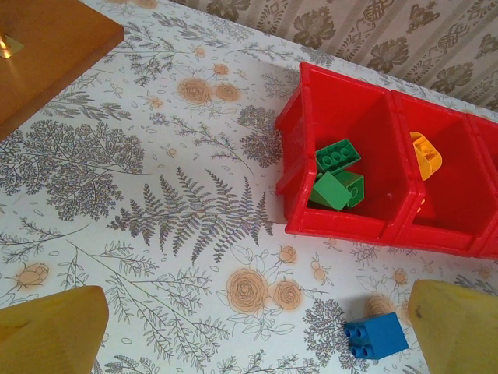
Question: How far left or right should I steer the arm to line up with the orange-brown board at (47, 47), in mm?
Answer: 215mm left

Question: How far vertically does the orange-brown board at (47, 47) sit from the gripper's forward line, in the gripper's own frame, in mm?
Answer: 67mm up

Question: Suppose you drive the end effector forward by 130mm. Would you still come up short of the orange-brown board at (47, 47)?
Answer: Yes

